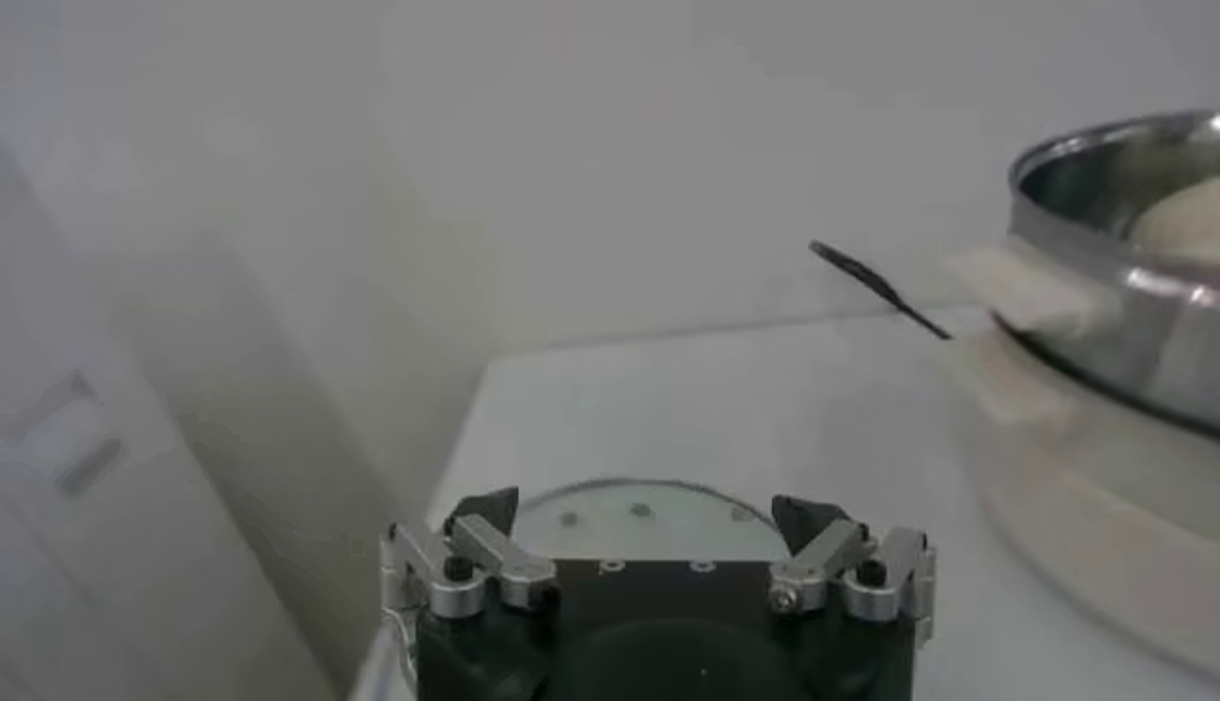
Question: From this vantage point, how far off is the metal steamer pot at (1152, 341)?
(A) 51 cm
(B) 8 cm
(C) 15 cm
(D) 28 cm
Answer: D

